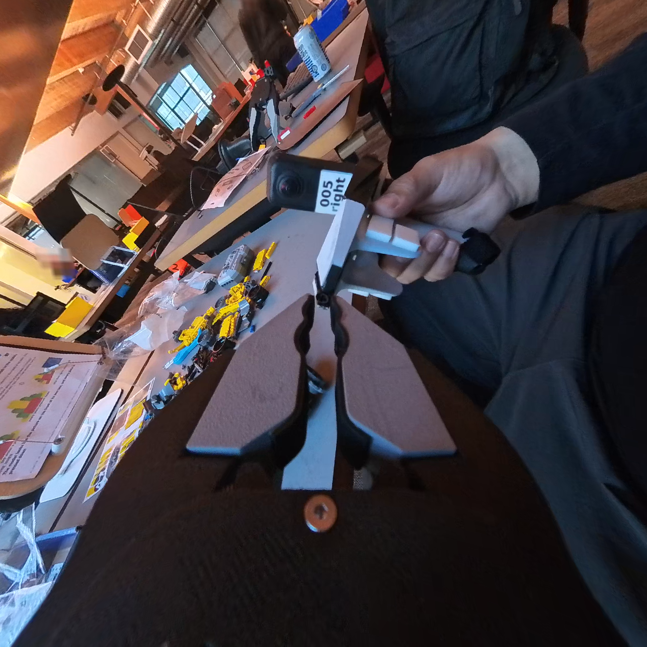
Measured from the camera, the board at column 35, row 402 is 52.0 cm away.
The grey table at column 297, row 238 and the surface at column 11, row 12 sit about 530.7 cm from each other.
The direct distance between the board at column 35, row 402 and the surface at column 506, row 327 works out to 80.0 cm.
